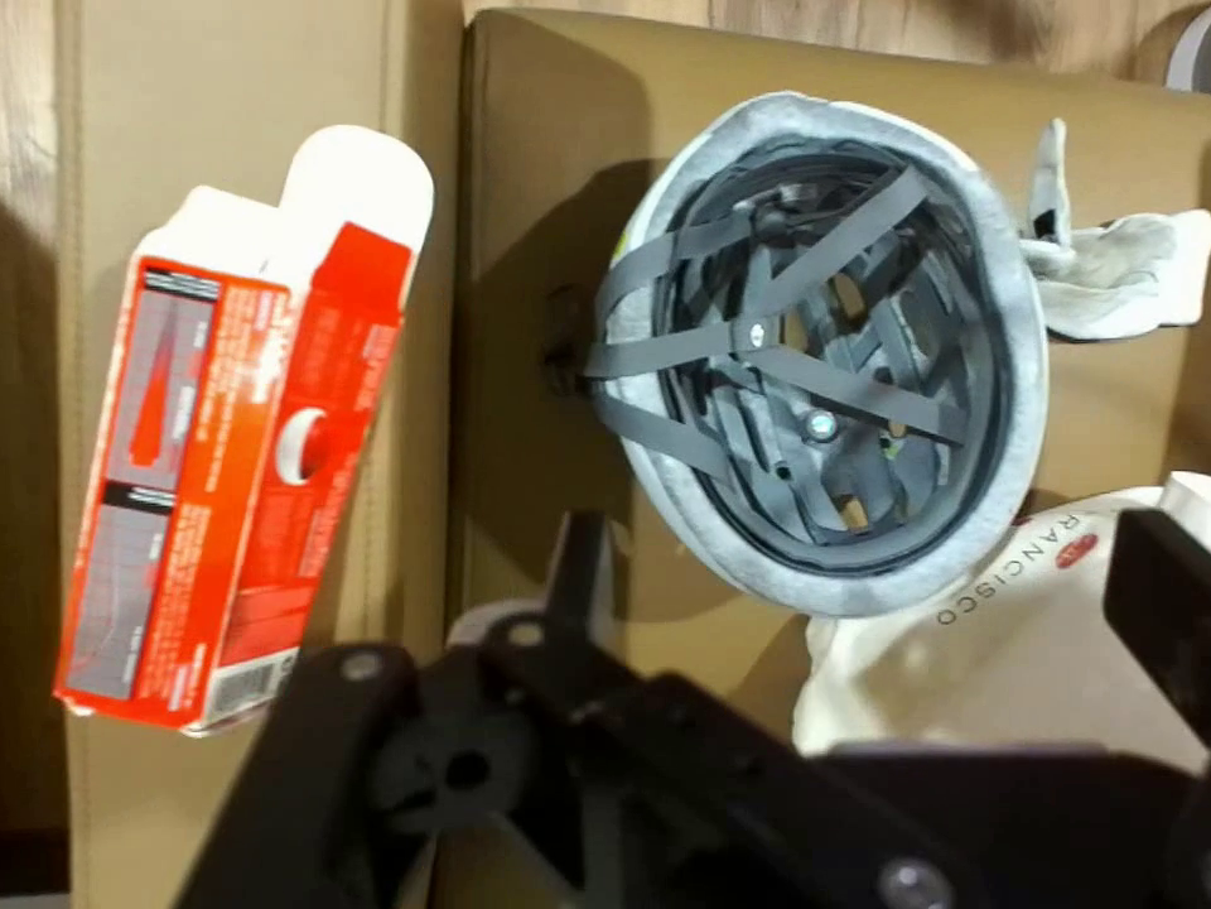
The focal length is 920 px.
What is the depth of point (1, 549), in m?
0.93
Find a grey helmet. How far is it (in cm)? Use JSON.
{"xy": [845, 439], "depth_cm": 50.8}
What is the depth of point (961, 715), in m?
0.47
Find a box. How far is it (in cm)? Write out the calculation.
Location: (257, 330)
Edges: (146, 722), (307, 140)
Size in pixels = √((307 − 146)² + (722 − 140)²) = 604 px
Physical size ≈ 18.0 cm
Distance = focal length × physical size ÷ size in pixels = 920 × 18.0 ÷ 604 = 27.4 cm
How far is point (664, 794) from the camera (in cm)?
8.4
